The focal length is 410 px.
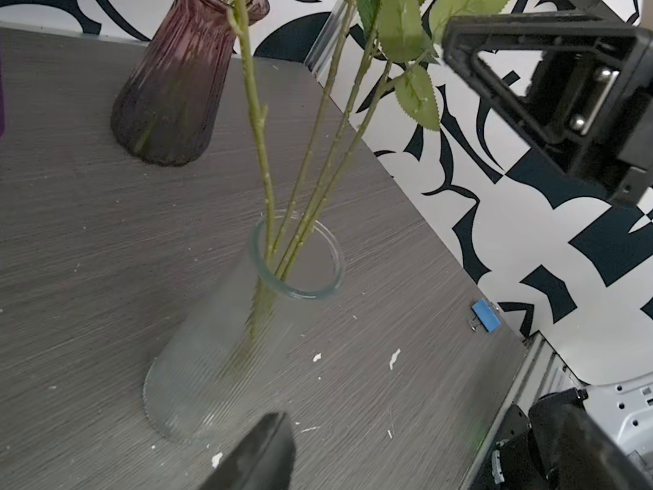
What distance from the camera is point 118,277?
0.444 m

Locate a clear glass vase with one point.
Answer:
(226,348)

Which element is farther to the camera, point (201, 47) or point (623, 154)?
point (201, 47)

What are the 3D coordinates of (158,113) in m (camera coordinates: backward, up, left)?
(-0.497, 0.139, 0.178)

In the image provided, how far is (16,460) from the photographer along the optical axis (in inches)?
13.46

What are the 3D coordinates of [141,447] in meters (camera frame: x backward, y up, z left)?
(-0.374, -0.144, 0.135)

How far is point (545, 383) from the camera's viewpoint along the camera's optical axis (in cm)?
67.1

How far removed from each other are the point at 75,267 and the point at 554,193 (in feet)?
2.221

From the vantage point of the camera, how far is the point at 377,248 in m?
0.658

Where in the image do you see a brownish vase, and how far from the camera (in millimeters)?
(188, 62), 459 millimeters

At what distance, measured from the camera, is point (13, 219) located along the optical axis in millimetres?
431

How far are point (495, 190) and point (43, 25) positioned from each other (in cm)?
71.7

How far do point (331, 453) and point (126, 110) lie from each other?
1.354ft

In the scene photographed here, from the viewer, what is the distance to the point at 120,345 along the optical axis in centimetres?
41.0

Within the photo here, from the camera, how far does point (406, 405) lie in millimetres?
511

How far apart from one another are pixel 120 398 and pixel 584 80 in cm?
40.1

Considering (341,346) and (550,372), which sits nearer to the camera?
(341,346)

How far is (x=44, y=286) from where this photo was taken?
0.411 metres

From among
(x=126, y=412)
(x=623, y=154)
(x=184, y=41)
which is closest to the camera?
(x=623, y=154)
